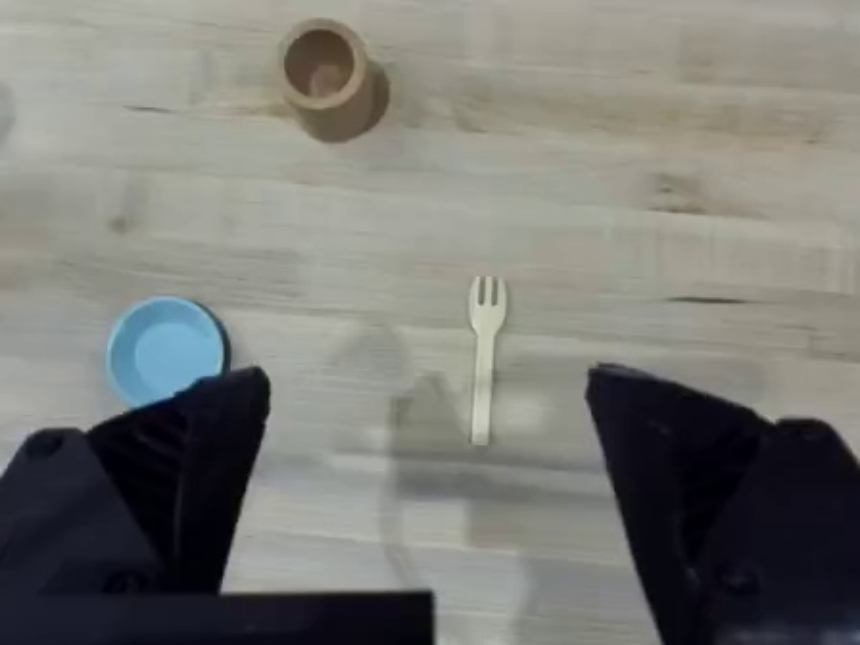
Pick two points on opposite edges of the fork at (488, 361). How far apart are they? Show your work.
True size ≈ 11.2 cm
Endpoints: (488, 277), (488, 444)
Apparent size = 444 - 277 = 167 px
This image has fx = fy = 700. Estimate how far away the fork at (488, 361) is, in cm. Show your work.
Distance = focal length · true size / apparent size = 700 · 11.2 / 167 = 46.9 cm
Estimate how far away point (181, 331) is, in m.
0.48
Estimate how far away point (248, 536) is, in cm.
46.9
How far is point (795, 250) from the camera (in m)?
0.47
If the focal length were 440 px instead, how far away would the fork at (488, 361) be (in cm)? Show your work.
Distance = focal length · true size / apparent size = 440 · 11.2 / 167 = 29.5 cm
